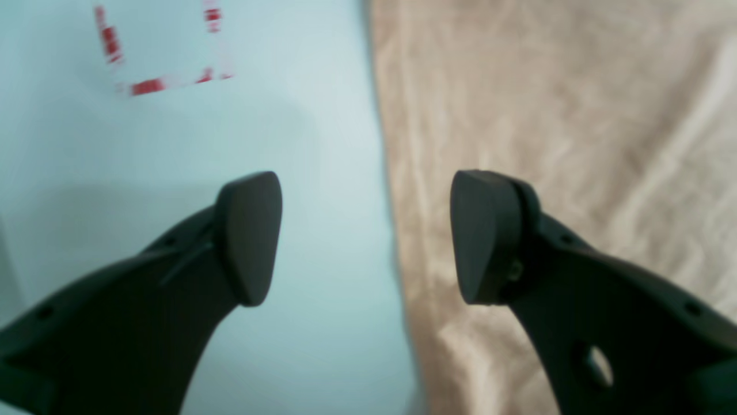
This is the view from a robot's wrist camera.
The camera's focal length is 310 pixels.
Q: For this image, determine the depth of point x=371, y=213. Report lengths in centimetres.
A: 21.4 cm
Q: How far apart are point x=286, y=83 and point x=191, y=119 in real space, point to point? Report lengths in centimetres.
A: 7.3 cm
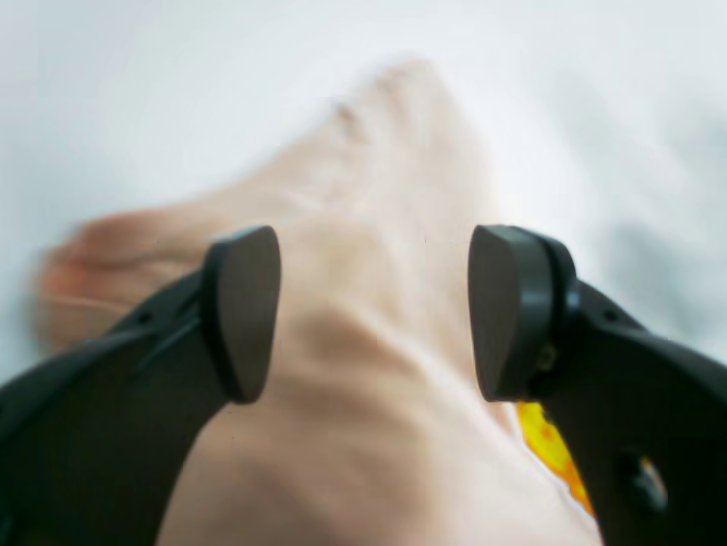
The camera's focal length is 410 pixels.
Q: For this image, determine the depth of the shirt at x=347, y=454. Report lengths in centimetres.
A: 18.8 cm
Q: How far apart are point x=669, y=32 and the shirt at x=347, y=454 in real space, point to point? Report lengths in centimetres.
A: 33.9 cm
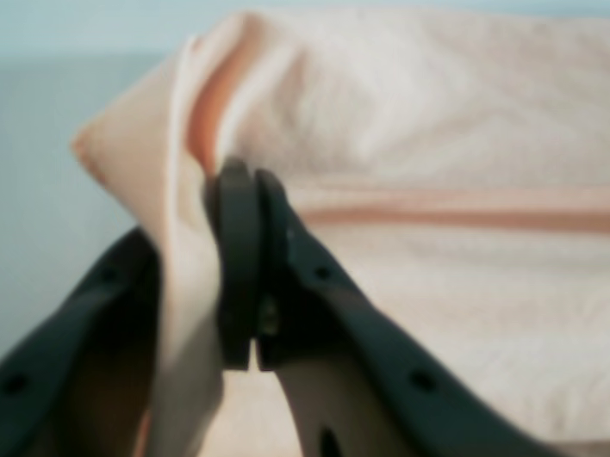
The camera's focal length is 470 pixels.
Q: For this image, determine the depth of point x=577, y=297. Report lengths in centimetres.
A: 19.7 cm
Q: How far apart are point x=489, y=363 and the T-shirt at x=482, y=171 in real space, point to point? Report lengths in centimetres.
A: 7.1 cm
